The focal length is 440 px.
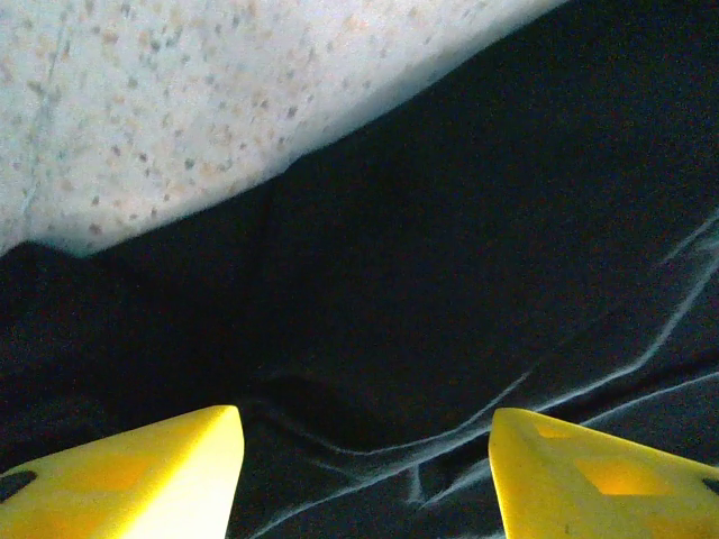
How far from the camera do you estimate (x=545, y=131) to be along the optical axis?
0.132 metres

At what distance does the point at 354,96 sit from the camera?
0.436ft

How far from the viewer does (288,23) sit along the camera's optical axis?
12.1cm

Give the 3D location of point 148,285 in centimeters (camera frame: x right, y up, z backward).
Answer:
(-6.9, -0.6, -14.3)

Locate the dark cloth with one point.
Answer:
(449, 247)

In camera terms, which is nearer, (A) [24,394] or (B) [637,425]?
(A) [24,394]

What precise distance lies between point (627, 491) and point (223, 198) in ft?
0.408

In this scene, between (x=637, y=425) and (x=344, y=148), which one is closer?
(x=344, y=148)

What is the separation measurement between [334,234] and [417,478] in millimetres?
123

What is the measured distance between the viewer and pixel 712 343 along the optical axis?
0.680 ft

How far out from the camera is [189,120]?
12.6cm

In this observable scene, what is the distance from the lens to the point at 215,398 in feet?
0.483

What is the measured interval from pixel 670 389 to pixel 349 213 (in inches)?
7.27

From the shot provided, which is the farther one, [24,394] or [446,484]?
[446,484]

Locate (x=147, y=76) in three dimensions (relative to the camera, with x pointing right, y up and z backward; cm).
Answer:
(-5.8, 5.3, -12.0)

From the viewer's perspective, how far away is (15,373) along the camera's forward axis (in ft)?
0.416

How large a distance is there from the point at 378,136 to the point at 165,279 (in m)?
0.083

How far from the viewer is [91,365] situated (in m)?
0.134
